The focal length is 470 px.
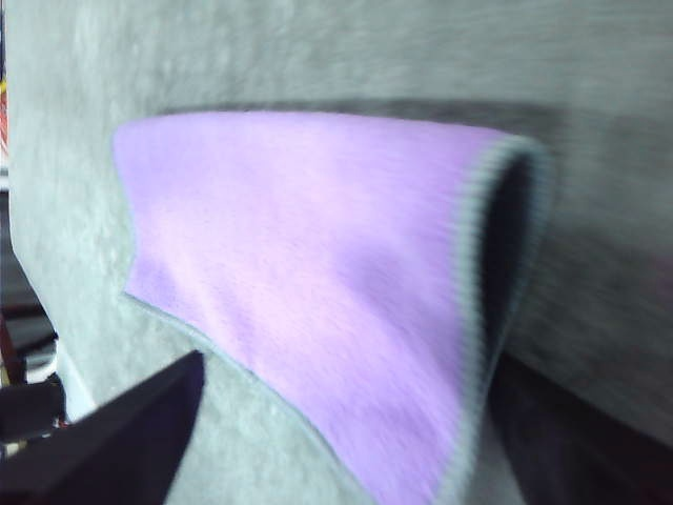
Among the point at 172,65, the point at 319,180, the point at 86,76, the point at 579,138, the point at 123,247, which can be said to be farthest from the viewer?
the point at 86,76

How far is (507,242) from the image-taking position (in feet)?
0.38

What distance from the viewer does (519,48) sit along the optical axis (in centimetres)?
11.6

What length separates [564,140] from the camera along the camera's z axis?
0.11m

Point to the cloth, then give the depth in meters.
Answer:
(314, 275), 0.166 meters

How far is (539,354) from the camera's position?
11.5 cm

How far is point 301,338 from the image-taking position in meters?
0.17

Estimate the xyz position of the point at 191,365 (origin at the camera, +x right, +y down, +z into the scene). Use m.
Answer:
(-0.037, 0.028, 0.116)

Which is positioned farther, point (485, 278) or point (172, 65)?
point (172, 65)

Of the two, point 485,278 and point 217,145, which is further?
point 217,145

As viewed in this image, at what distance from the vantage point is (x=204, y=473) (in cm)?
26.3

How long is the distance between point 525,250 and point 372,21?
8.9 centimetres

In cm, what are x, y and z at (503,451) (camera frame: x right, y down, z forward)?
(4.1, 5.2, 12.3)

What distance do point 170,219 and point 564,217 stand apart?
19.8 centimetres

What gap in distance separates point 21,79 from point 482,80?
732 mm

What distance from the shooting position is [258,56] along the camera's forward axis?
0.663 feet

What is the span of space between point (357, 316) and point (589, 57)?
3.56 inches

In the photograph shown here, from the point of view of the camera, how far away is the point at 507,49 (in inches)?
4.65
